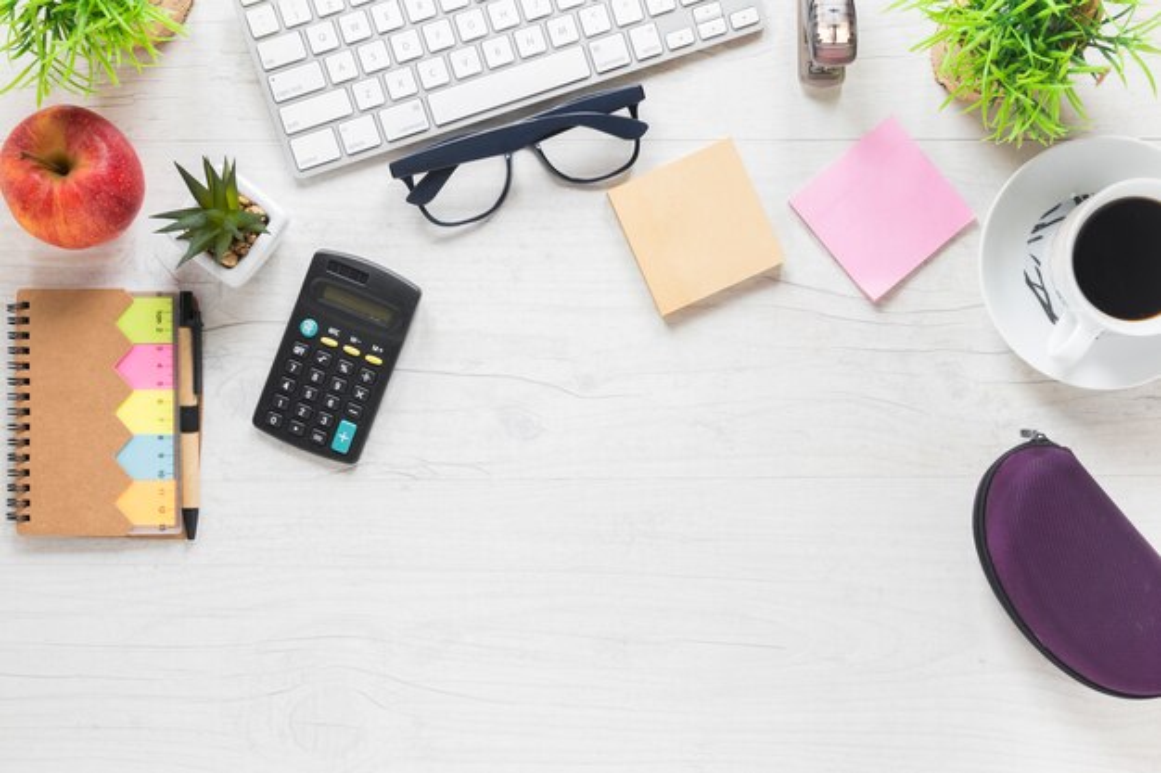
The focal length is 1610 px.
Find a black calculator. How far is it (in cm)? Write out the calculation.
Location: (336, 356)
Opposite edges: (303, 449), (371, 264)
Size in pixels = √((371 - 303)² + (449 - 264)²) = 197 px
Physical size ≈ 11.1 cm
Depth = focal length · physical size / size in pixels = 1610 · 11.1 / 197 = 90.7 cm
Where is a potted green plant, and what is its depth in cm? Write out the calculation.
Location: (225, 225)
Opposite edges: (175, 164), (262, 264)
Size in pixels = √((262 - 175)² + (264 - 164)²) = 133 px
Physical size ≈ 7.2 cm
Depth = focal length · physical size / size in pixels = 1610 · 7.2 / 133 = 87.2 cm
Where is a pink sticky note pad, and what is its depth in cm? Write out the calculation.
Location: (881, 210)
Opposite edges: (828, 249), (937, 169)
Size in pixels = √((937 - 828)² + (249 - 169)²) = 135 px
Physical size ≈ 7.6 cm
Depth = focal length · physical size / size in pixels = 1610 · 7.6 / 135 = 90.6 cm
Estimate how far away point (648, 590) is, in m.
0.913
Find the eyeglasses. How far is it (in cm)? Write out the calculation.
Location: (490, 154)
Opposite edges: (408, 193), (646, 123)
Size in pixels = √((646 - 408)² + (193 - 123)²) = 248 px
Physical size ≈ 14.0 cm
Depth = focal length · physical size / size in pixels = 1610 · 14.0 / 248 = 90.9 cm
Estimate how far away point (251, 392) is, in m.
0.912
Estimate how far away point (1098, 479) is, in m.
0.913
